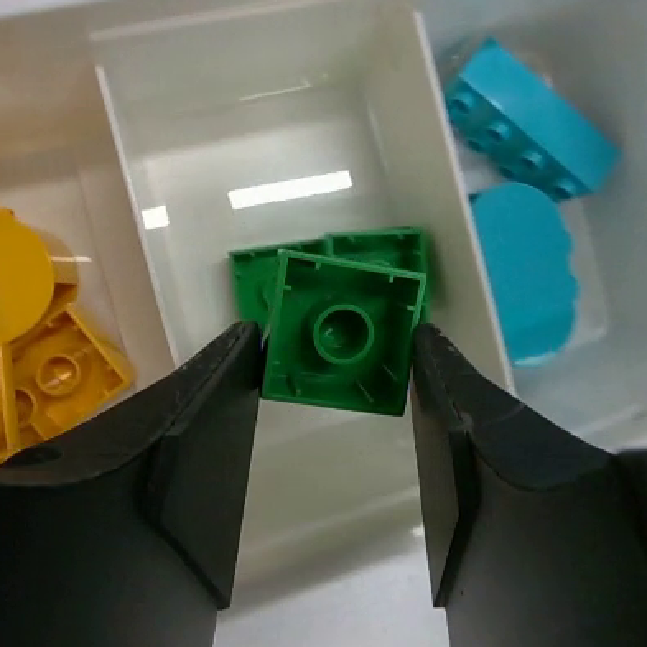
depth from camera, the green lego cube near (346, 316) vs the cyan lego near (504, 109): closer
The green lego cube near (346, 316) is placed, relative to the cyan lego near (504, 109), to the left in this shot.
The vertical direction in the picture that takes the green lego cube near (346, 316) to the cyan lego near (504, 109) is up.
